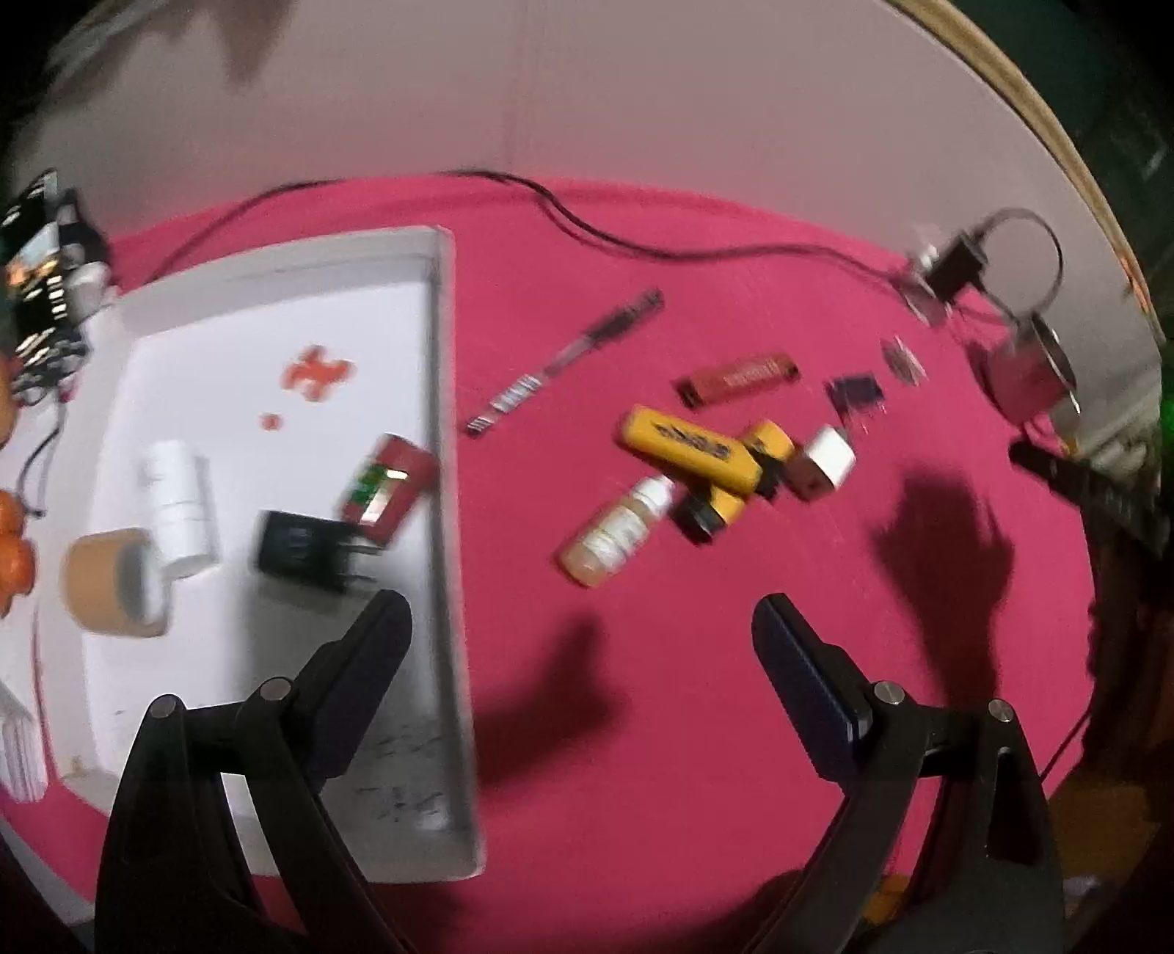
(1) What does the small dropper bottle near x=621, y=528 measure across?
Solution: Approx. 2.1cm
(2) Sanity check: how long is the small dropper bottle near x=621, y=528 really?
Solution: Approx. 6.5cm
